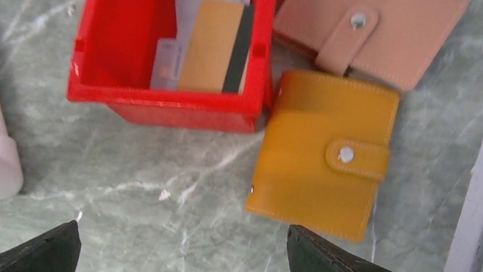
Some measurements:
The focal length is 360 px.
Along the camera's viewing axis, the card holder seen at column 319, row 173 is 23.3 centimeters out.
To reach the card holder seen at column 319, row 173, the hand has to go right.
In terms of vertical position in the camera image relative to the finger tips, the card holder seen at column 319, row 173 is further up.
